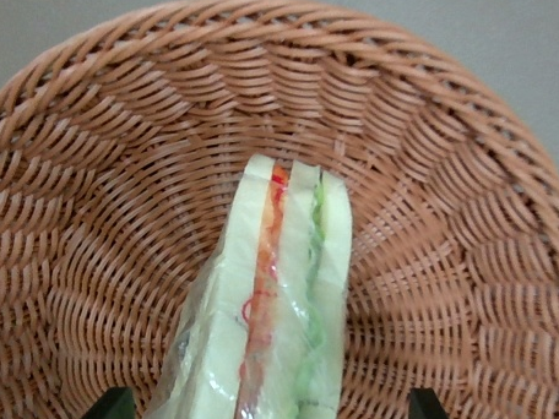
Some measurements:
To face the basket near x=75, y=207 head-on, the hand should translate 104 millimetres left and 58 millimetres up.
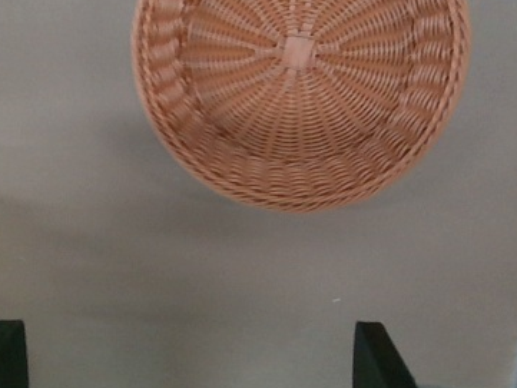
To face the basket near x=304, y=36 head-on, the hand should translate 79 millimetres right and 99 millimetres up.
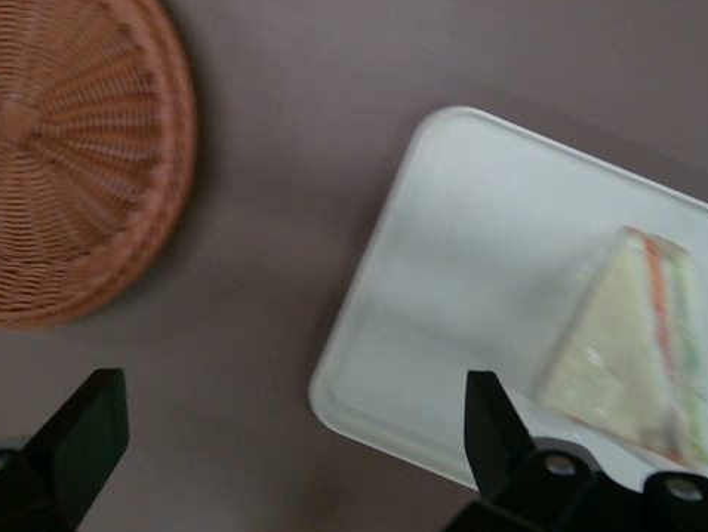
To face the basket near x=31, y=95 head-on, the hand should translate 215 millimetres left and 80 millimetres up.
